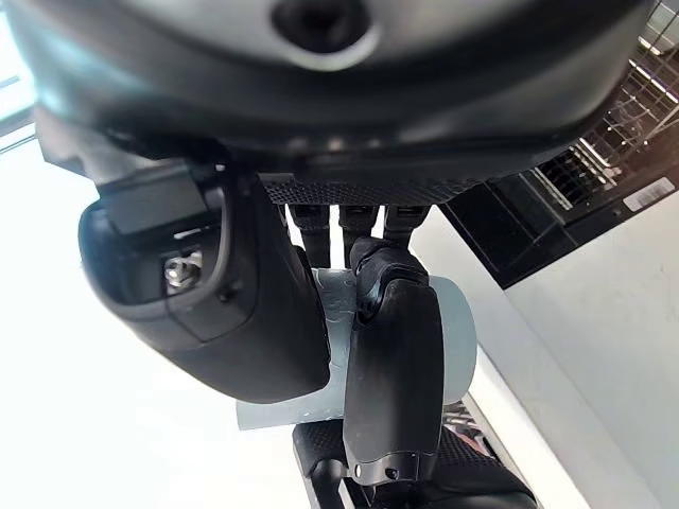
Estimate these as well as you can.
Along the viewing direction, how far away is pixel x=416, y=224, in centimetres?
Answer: 13
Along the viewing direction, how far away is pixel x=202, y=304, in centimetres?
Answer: 5
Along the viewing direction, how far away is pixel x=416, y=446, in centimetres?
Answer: 9
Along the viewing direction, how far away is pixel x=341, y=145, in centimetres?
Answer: 5
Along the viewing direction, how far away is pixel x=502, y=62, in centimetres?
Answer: 4
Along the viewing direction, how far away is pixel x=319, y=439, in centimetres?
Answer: 12
